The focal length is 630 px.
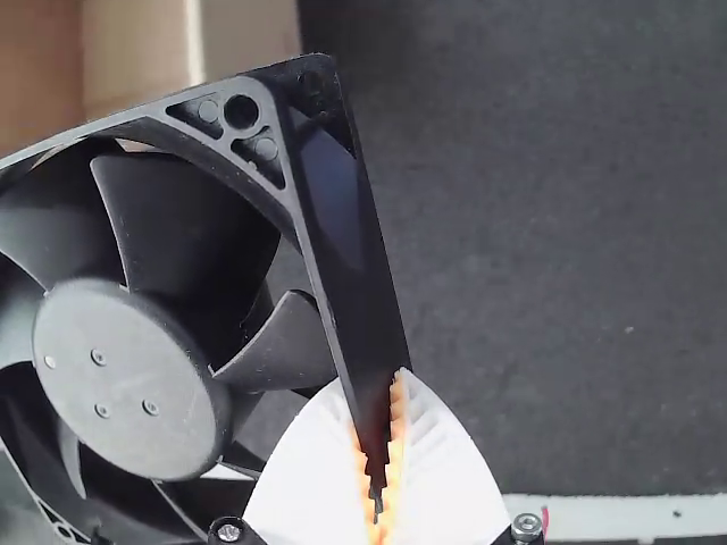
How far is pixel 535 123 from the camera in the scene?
0.261 metres

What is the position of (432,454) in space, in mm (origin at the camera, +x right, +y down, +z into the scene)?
(11, 32, 116)

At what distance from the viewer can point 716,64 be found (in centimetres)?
22.2

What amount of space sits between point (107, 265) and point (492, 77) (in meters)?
0.195

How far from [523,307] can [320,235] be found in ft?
0.603

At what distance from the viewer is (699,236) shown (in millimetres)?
241

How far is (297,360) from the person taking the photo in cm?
13.2

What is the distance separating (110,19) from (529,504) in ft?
1.241

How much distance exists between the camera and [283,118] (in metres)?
0.102

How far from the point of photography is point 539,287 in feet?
0.895

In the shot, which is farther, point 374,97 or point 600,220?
point 374,97

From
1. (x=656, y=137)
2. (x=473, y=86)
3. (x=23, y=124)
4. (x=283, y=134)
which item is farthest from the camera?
(x=23, y=124)

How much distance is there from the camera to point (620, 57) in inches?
9.44

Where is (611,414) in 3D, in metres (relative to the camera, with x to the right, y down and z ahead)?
(0.112, 0.060, 0.269)

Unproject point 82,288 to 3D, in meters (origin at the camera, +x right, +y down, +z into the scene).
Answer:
(-0.068, 0.001, 0.133)

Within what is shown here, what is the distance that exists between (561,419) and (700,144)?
0.473 ft

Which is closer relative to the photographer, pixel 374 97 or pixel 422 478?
pixel 422 478

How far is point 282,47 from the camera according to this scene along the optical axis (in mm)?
277

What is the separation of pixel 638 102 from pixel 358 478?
21.1 centimetres

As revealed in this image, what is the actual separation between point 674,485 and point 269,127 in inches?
10.31

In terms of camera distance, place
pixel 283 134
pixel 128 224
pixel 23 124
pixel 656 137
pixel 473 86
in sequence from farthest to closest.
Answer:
pixel 23 124, pixel 473 86, pixel 656 137, pixel 128 224, pixel 283 134

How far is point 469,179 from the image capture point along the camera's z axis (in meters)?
0.276

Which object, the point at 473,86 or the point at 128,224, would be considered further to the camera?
the point at 473,86
